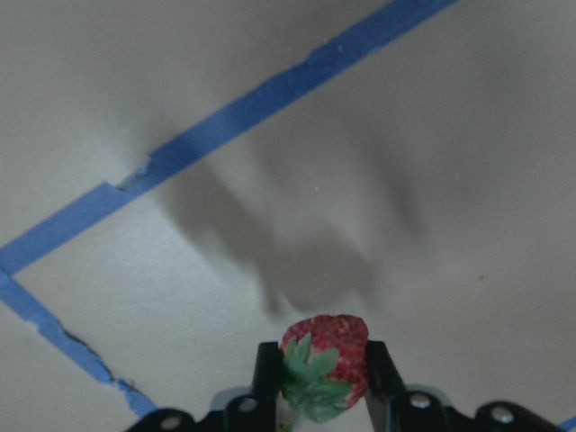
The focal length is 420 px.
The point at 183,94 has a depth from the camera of 124 millimeters.
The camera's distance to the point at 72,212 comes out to 136 millimeters.
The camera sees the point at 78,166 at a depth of 129 millimeters.
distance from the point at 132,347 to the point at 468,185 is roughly 142 millimeters
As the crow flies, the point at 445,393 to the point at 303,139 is 148 millimeters.
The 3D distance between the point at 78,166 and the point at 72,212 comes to 17 millimeters.
